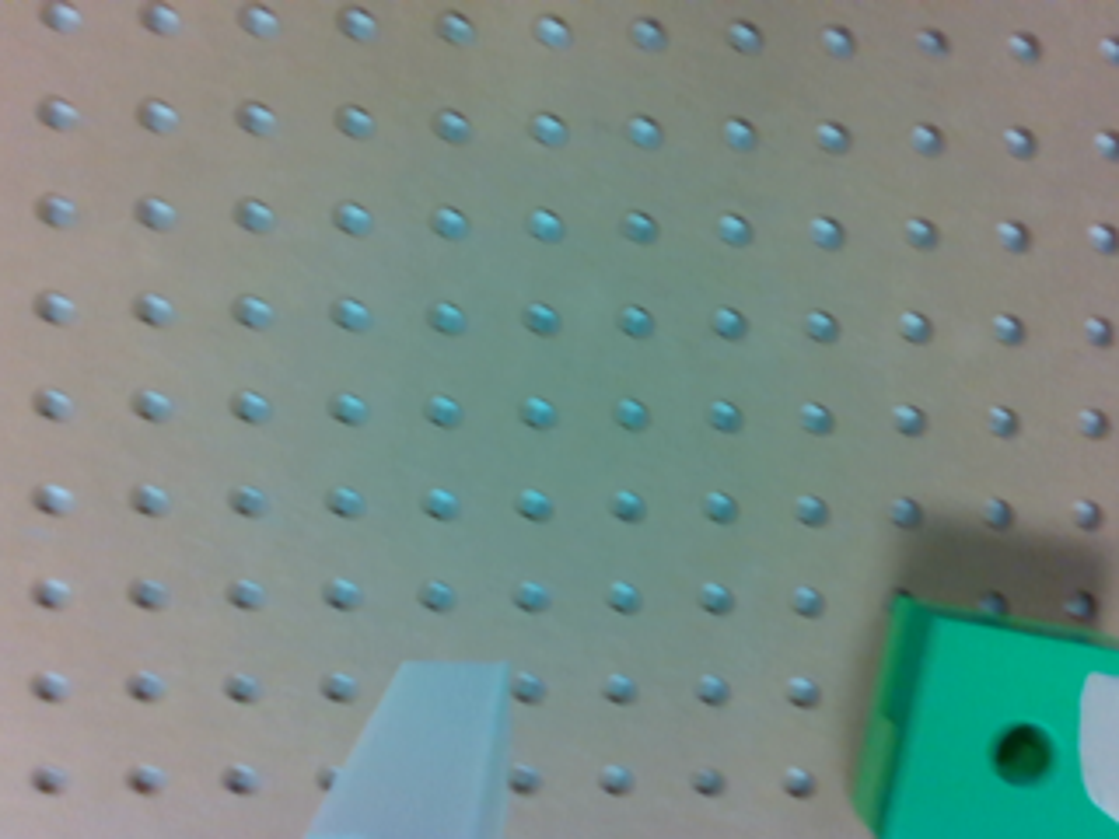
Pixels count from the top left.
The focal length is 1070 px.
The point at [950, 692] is 30 mm above the tabletop.
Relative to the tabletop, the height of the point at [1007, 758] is 16 mm.
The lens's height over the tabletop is 288 mm.
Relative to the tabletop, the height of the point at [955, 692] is 30 mm.
